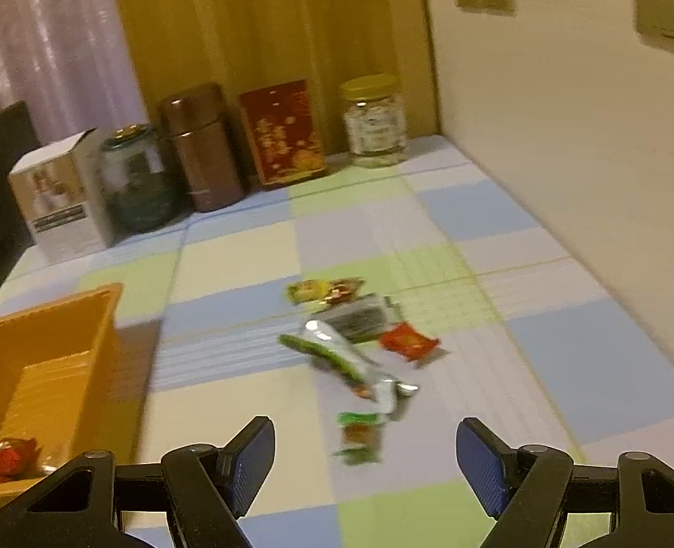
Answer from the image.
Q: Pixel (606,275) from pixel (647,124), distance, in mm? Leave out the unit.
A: 170
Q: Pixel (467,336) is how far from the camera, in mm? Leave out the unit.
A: 402
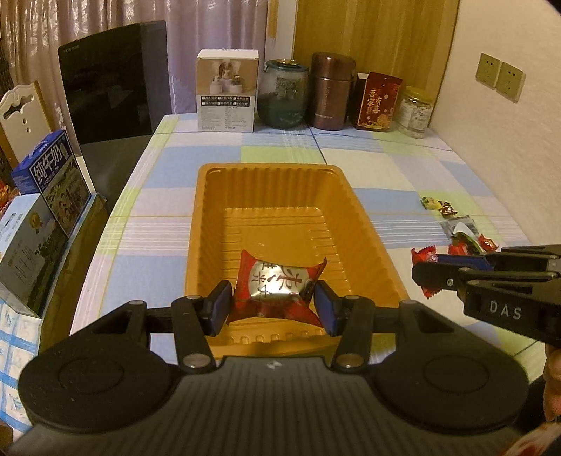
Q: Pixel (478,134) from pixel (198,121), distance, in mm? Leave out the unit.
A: 756
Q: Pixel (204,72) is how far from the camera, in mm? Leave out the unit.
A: 478
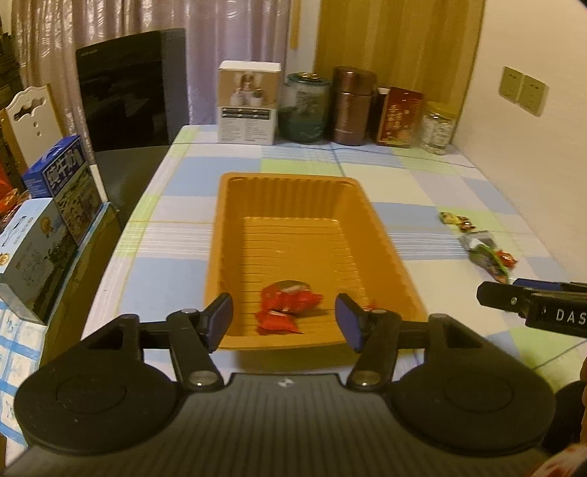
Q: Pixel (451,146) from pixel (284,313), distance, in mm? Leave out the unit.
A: 832
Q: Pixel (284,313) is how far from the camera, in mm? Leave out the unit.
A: 285
